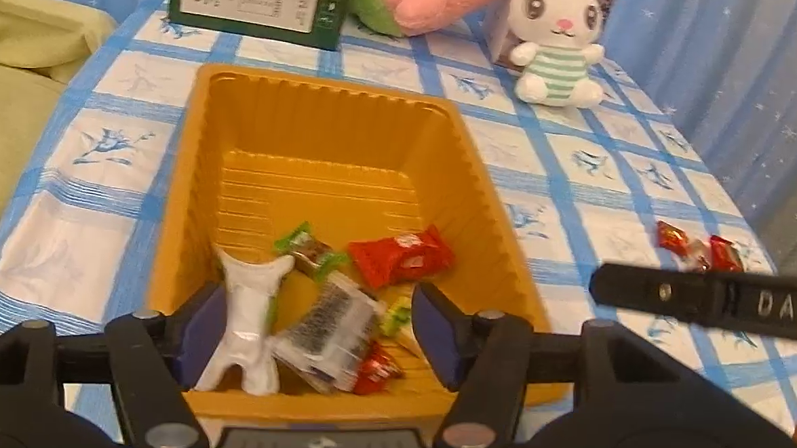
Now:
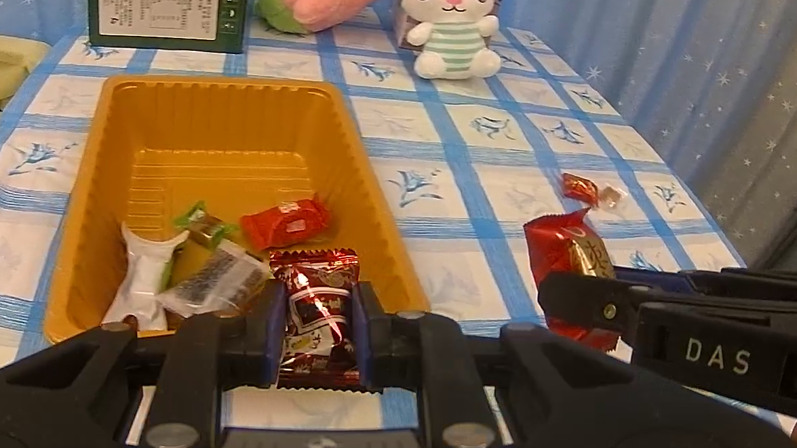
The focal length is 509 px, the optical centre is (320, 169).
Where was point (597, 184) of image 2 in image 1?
[688, 235]
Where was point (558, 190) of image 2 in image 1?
[653, 239]
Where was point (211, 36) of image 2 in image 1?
[305, 28]
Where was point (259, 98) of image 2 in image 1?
[371, 108]
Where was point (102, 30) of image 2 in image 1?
[184, 7]
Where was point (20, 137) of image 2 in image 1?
[88, 120]
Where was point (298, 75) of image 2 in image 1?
[398, 83]
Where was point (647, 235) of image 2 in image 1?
hidden
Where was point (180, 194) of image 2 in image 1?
[276, 208]
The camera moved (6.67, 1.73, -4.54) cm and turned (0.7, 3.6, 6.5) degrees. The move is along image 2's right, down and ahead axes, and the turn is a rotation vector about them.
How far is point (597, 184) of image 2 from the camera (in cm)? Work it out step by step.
In image 1: (688, 235)
Lens distortion: too large to triangulate
Depth ≈ 52.8 cm
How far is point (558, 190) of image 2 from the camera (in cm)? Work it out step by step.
In image 1: (653, 239)
Lens distortion: too large to triangulate
Depth ≈ 50.8 cm
